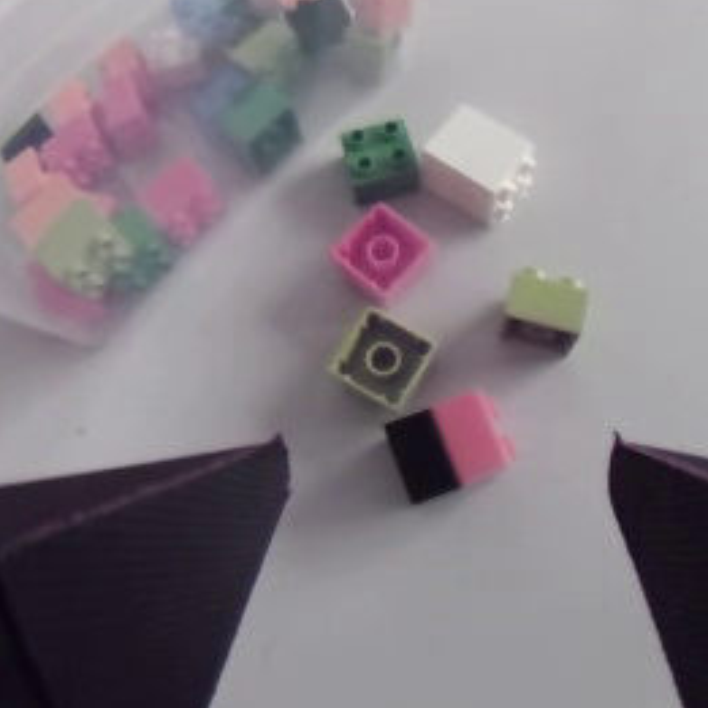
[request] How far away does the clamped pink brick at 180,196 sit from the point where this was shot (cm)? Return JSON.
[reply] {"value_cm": 24.1}
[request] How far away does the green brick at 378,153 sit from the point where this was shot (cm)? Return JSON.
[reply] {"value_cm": 27.6}
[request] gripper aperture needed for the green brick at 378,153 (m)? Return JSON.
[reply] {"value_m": 0.031}
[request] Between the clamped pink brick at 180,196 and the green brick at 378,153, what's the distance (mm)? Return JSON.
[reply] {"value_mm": 92}
